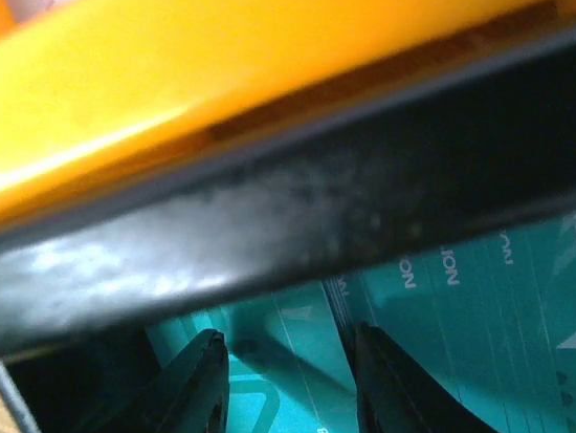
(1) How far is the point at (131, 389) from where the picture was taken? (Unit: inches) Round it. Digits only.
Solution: 4
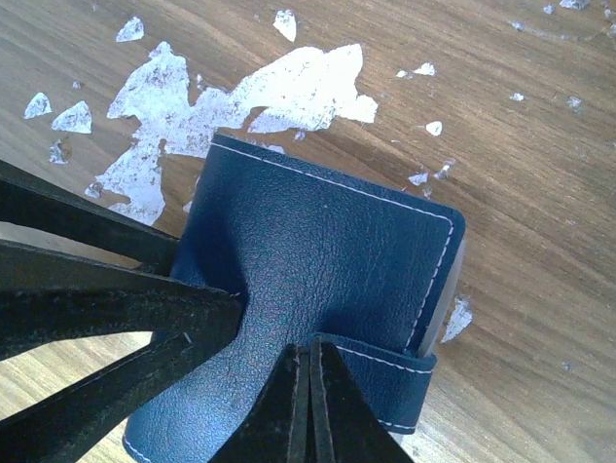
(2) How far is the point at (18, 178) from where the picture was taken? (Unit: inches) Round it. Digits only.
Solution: 4
